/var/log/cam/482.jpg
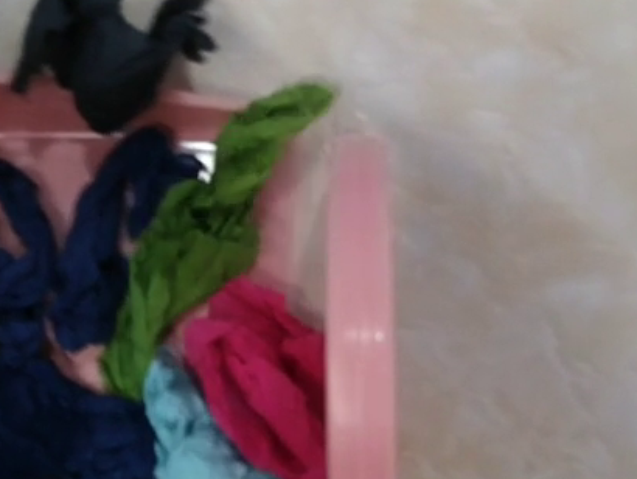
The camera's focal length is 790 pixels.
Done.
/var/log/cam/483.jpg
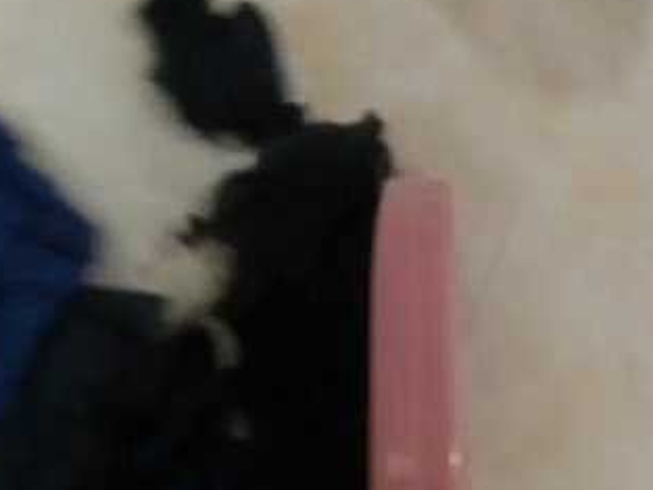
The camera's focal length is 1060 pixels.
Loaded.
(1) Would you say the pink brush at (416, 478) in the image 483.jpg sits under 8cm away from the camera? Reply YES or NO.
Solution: NO
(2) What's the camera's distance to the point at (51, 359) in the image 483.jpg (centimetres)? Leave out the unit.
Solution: 14.8
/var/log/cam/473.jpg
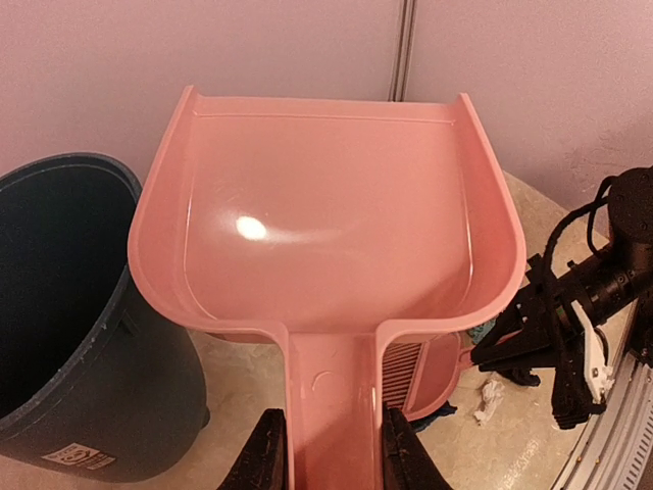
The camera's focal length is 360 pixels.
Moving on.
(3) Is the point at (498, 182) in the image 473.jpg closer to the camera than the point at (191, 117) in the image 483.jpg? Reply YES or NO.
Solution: YES
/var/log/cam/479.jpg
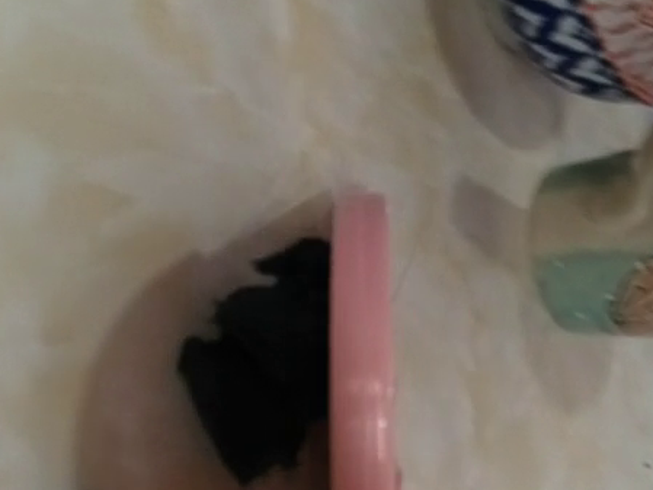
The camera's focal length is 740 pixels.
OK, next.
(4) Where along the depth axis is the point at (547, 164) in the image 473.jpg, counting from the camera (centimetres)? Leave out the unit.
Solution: 68.9
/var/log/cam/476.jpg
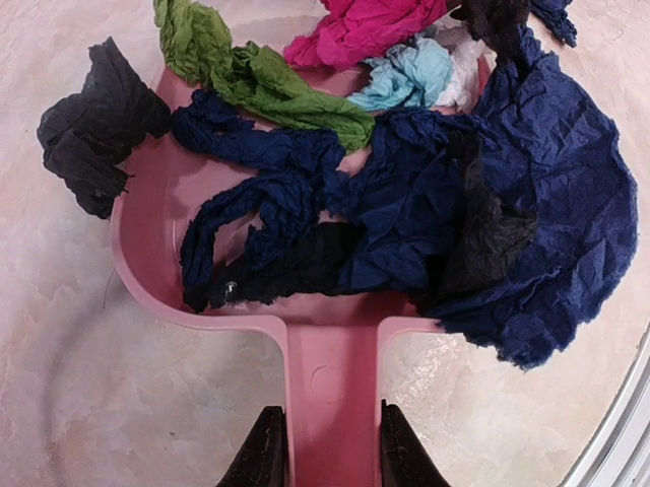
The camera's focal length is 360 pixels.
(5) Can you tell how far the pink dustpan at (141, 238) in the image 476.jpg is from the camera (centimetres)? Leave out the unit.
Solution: 10.8
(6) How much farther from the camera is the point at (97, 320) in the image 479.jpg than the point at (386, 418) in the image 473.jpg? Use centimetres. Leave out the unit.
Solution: 8.1
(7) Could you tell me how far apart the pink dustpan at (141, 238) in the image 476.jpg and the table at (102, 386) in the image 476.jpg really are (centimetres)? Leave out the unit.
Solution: 6.5
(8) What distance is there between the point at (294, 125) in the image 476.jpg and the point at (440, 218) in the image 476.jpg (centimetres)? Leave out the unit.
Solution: 6.2
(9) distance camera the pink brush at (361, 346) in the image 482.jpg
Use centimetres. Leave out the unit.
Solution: 11.3
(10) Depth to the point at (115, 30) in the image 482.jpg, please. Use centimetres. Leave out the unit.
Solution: 19.3
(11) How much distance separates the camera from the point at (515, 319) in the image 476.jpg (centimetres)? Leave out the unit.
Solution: 7.9
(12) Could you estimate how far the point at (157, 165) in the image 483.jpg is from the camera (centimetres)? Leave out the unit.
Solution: 18.8
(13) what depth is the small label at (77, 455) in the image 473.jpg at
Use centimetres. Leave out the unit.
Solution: 16.4
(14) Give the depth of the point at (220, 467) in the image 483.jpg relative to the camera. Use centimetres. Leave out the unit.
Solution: 17.9
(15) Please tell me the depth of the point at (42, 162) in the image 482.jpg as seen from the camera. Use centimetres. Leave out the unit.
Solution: 23.2
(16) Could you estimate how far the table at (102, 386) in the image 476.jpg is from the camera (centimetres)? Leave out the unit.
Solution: 11.5
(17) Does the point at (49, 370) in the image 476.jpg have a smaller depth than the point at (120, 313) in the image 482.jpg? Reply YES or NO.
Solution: YES
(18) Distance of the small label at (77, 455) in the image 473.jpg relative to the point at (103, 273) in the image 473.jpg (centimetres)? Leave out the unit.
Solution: 20.6
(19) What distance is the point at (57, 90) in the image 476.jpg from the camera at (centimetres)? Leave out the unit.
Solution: 13.6
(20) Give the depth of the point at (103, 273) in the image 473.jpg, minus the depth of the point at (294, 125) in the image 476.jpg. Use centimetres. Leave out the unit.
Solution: 19.9
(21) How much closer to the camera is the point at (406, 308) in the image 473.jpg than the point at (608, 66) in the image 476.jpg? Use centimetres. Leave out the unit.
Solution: 3.1
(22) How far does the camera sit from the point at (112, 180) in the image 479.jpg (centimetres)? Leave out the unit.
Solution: 16.8
